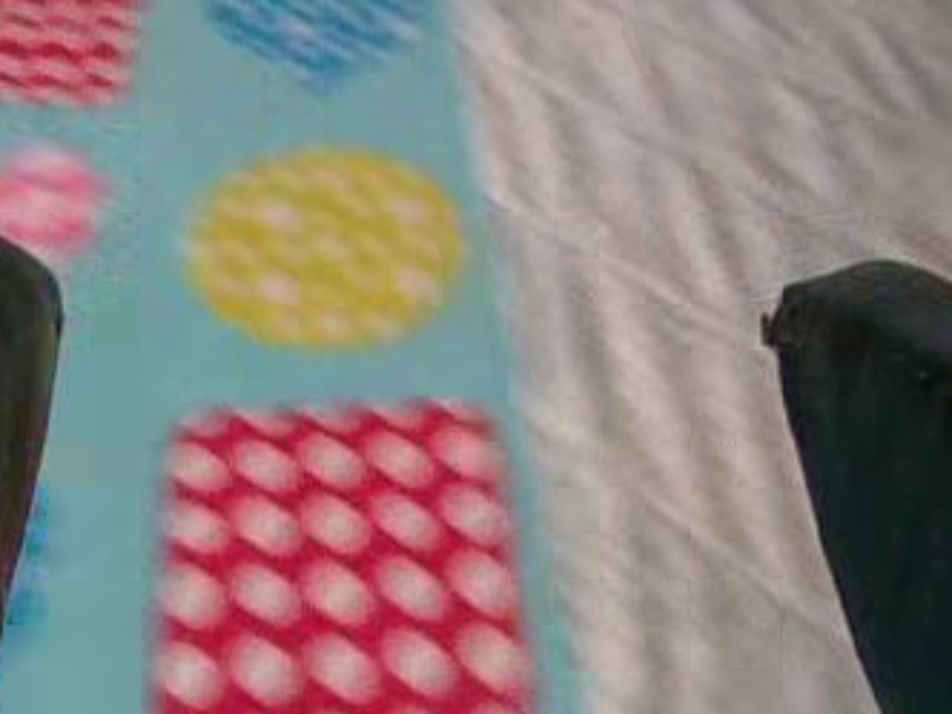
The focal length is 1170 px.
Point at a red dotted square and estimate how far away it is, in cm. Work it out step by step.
Position in the image: (339, 586)
Edges: (159, 588), (517, 571)
Size in the image = √((517 − 159)² + (588 − 571)²) = 358 px
True size ≈ 13.6 cm
Depth = focal length × true size / size in the image = 1170 × 13.6 / 358 = 44.4 cm
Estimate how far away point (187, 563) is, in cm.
44.6
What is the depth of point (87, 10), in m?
0.697
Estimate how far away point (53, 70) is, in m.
0.659
